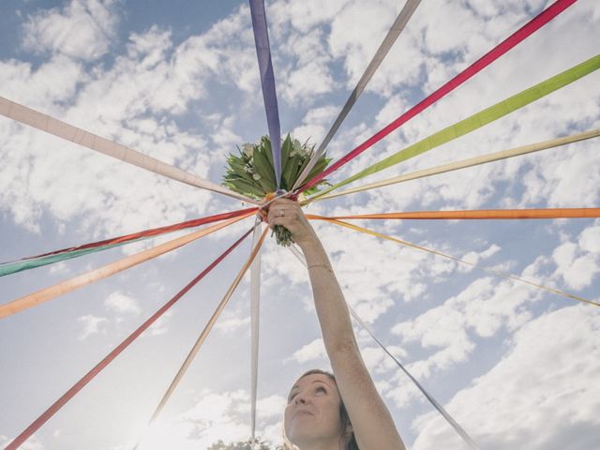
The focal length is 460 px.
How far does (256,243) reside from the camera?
3.59 m

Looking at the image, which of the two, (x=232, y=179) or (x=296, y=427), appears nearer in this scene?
(x=296, y=427)

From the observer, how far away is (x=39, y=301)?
262 cm

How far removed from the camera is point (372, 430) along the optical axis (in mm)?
1809

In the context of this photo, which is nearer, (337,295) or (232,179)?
(337,295)

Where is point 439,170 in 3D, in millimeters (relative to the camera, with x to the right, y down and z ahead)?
(990, -390, 3277)

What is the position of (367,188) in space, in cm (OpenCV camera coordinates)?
(54, -29, 369)

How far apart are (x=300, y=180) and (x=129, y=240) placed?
1.35 metres

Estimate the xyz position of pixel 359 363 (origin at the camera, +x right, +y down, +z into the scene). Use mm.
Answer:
(254, 589, 1964)

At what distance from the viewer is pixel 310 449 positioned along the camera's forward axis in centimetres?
252

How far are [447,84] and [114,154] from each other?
1.99 metres

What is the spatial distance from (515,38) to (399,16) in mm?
799

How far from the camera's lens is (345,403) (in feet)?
6.23

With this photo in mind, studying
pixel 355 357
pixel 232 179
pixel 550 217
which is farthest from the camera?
pixel 232 179

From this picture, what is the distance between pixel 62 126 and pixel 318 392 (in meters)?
2.00

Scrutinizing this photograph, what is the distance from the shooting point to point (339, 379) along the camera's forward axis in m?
1.94

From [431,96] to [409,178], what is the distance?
0.69 meters

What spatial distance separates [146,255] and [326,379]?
1511mm

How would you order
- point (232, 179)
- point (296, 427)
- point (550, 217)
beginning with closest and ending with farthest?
point (296, 427), point (550, 217), point (232, 179)

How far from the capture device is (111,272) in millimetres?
3021

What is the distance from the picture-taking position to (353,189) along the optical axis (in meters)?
3.79

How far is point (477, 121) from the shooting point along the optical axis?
2789mm

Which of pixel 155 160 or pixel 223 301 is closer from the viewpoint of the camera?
pixel 155 160
